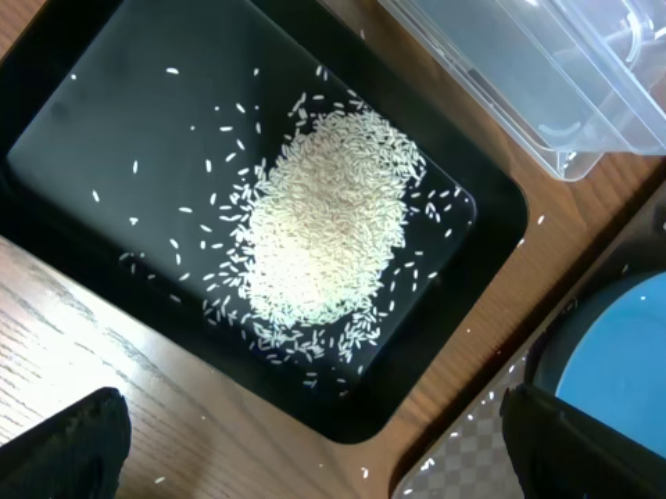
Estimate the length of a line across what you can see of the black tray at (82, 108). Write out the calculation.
Actual size ≈ 27.7 cm
Opposite edges: (24, 35), (468, 311)
Size in the image = √((468 − 24)² + (311 − 35)²) = 523 px
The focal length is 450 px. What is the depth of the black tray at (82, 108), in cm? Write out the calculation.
Distance = focal length × actual size / size in the image = 450 × 27.7 / 523 = 23.8 cm
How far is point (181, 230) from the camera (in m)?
0.26
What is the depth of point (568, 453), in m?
0.07
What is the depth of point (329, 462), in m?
0.31
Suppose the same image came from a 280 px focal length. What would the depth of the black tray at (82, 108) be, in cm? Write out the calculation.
Distance = focal length × actual size / size in the image = 280 × 27.7 / 523 = 14.8 cm
